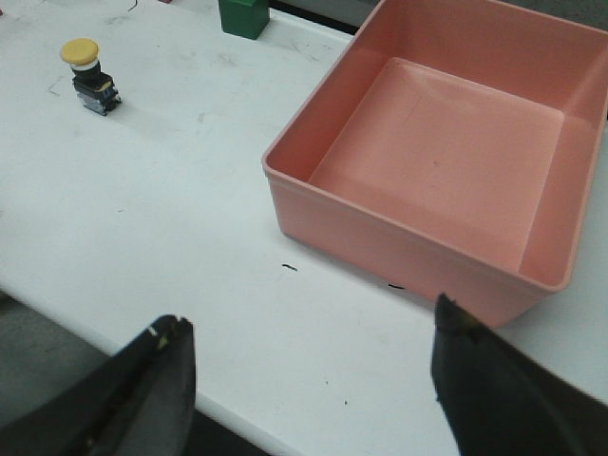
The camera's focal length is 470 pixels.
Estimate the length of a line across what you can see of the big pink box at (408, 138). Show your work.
Physical size ≈ 23.7 cm
Edge pixels: (300, 108), (589, 190)
Size in pixels = sqrt((589 - 300)^2 + (190 - 108)^2) = 300 px
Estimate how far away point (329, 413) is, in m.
0.362
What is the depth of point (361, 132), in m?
0.522
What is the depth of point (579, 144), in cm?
43.7
